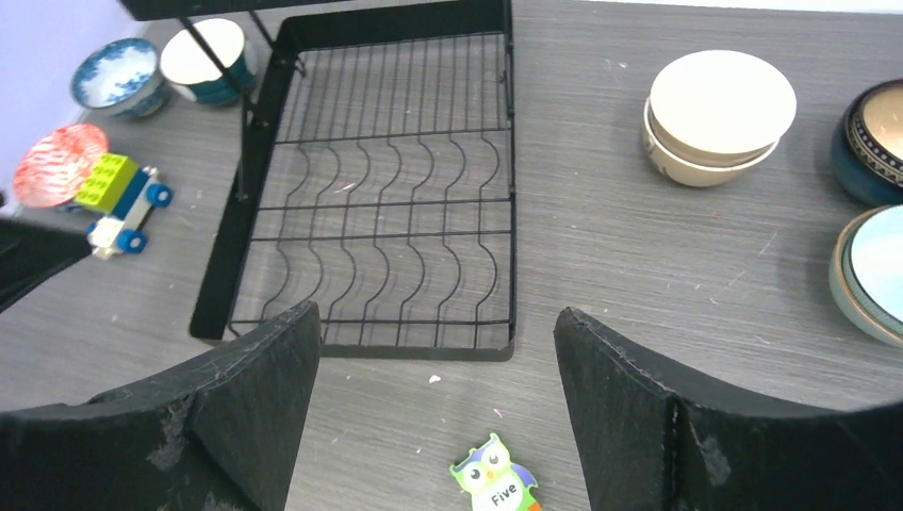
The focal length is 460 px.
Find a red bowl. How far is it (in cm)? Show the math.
Pixel: (54, 169)
Edges: (27, 205), (88, 123)
Apparent span = √((88 - 27)² + (205 - 123)²) = 102 px
Real span ≈ 11.8 cm
Distance from the camera = focal length · real span / apparent span = 460 · 11.8 / 102 = 53.2 cm
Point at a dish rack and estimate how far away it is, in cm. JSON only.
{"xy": [367, 226], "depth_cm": 48.5}
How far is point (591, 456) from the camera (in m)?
0.11
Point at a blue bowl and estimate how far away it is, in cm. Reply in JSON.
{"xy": [117, 85], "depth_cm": 62.5}
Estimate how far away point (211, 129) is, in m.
0.59
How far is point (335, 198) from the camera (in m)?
0.51
